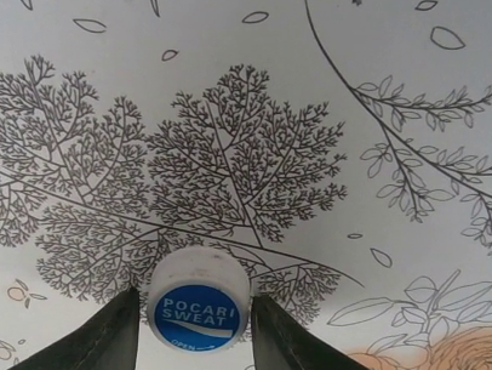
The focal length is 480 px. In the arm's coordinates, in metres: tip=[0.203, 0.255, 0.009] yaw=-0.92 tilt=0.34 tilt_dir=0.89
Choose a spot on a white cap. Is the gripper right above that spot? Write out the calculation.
White cap: at (198, 313)
Going straight down, the gripper lands at: (194, 303)
Gap right in the picture ≈ 0.002 m
Gap up in the picture ≈ 0.008 m, after correcting for the viewing angle (in raw pixels, the point is below the landing spot)
Picture right, in the arm's axes = (cos(yaw), sin(yaw)) = (cos(-0.92), sin(-0.92)) = (0.606, -0.796)
Picture up, in the arm's axes = (-sin(yaw), cos(yaw)) = (0.796, 0.606)
Move = gap right × picture right + gap up × picture up = 0.002 × (0.606, -0.796) + 0.008 × (0.796, 0.606) = (0.008, 0.003) m
Goal = tip + move = (0.203, 0.255) + (0.008, 0.003) = (0.211, 0.258) m
Length of the move = √(0.008² + 0.003²) = 0.009 m
Lined up (within 0.02 m)? 0.009 < 0.02, so yes
